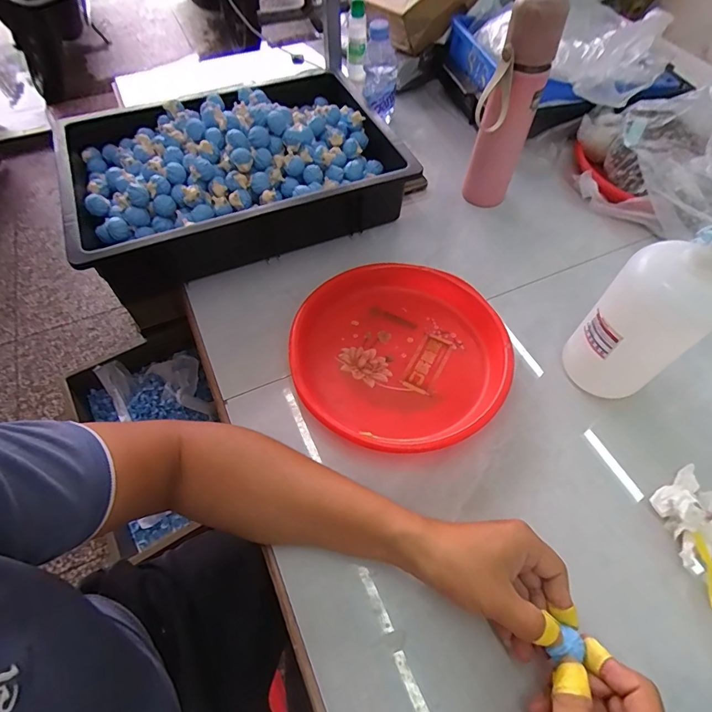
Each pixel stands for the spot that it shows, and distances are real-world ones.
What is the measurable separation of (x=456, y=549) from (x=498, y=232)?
1.561 feet

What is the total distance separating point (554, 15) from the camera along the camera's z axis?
1.491ft

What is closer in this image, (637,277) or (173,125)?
(637,277)

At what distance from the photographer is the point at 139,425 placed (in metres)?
0.38

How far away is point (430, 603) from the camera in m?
0.37

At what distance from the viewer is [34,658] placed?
260 mm

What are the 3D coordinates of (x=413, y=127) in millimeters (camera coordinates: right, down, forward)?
(106, -422, 776)

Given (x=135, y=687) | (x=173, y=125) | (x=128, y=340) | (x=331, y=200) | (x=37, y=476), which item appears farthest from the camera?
(x=128, y=340)

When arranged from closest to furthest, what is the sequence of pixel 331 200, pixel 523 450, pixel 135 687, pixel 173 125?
pixel 135 687
pixel 523 450
pixel 331 200
pixel 173 125

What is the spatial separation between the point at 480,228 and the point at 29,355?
4.567ft

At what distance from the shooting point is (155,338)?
1245mm

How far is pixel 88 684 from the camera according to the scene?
30.2 centimetres

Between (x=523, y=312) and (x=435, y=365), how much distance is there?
6.04 inches

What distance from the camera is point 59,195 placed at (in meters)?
1.64

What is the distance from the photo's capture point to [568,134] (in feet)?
2.42

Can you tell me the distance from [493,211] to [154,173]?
48.9 cm

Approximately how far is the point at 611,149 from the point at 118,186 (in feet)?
2.41

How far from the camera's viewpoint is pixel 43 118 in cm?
174.4

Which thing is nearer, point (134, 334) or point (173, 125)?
point (173, 125)

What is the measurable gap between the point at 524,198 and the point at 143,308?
950 millimetres

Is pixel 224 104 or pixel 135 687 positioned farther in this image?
pixel 224 104

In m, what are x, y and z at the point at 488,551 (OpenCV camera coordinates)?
(0.105, 0.154, 0.330)

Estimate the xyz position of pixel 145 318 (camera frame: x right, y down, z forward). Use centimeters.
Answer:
(-58.8, -10.6, 117.4)
